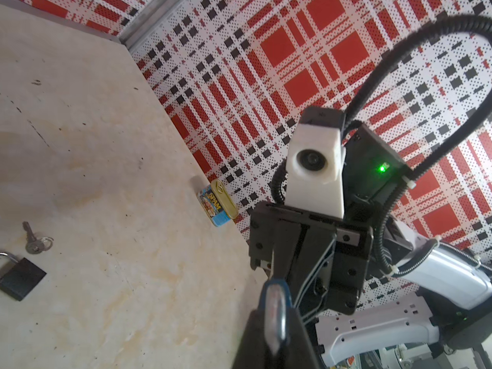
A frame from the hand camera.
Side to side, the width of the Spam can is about 6.7 cm.
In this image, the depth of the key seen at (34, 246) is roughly 30.1 cm.
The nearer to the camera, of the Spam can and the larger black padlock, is the larger black padlock.
